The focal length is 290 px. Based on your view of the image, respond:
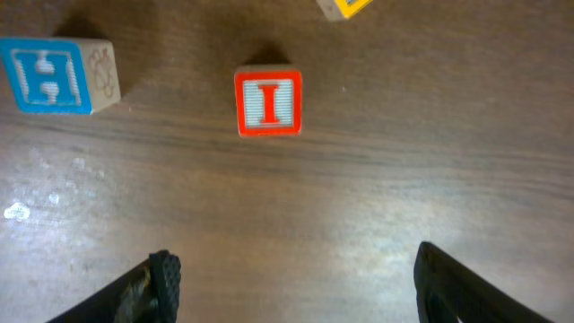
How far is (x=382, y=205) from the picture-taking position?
0.198 meters

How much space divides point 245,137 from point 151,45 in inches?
2.65

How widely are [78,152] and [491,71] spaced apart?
0.243 m

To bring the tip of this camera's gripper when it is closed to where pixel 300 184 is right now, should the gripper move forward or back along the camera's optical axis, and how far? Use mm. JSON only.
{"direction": "forward", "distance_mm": 91}

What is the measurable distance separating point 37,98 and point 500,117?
24.7cm

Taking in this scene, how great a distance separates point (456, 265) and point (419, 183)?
0.419ft

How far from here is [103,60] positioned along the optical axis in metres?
0.136

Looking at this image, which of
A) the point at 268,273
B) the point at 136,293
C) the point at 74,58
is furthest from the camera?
the point at 268,273

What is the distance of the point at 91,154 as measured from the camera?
16.6 cm

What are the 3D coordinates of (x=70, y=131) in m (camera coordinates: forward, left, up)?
(0.160, 0.120, 0.017)

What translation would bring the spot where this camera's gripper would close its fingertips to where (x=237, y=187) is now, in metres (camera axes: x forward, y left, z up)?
(0.088, 0.031, 0.018)

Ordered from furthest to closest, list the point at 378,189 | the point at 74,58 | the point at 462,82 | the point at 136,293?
1. the point at 378,189
2. the point at 462,82
3. the point at 74,58
4. the point at 136,293

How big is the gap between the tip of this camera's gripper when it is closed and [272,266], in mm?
125

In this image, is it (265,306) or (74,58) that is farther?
(265,306)

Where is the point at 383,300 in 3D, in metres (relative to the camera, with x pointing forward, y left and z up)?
(0.237, -0.078, -0.113)

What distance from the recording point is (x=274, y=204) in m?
0.190

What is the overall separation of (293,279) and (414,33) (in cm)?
18.1

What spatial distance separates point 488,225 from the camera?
0.214 m

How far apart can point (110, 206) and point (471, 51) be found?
23.2 cm

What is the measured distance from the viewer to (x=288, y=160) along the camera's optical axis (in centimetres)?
17.9

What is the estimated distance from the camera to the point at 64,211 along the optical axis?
0.179 m

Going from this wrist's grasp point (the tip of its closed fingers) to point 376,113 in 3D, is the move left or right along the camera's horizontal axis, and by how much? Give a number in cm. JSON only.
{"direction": "right", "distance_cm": 5.3}

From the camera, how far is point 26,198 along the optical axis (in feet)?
0.568

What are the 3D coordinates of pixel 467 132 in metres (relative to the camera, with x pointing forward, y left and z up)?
(0.182, -0.113, 0.019)

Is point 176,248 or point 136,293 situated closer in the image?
point 136,293

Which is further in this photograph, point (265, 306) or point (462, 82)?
point (265, 306)

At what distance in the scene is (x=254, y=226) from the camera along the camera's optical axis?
0.642 feet
